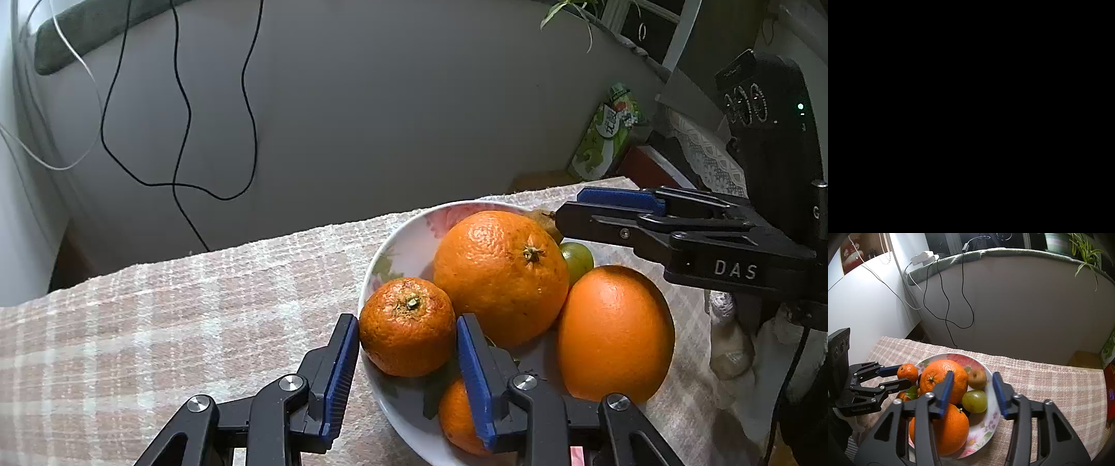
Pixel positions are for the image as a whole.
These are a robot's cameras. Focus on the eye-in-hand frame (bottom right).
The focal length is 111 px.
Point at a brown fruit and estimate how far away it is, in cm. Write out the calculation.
Location: (976, 378)
Endpoints: (967, 378), (987, 379)
Span in pixels = √((987 - 967)² + (379 - 378)²) = 20 px
Real span ≈ 2.5 cm
Distance = focal length × real span / span in pixels = 111 × 2.5 / 20 = 13.9 cm
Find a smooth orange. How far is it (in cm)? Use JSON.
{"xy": [952, 428], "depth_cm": 8.1}
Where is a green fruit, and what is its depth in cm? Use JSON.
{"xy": [975, 401], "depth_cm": 12.2}
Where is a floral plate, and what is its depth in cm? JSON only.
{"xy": [986, 426], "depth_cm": 11.2}
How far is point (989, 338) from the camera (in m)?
0.590
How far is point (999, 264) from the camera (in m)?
0.300
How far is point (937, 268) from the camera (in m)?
0.362
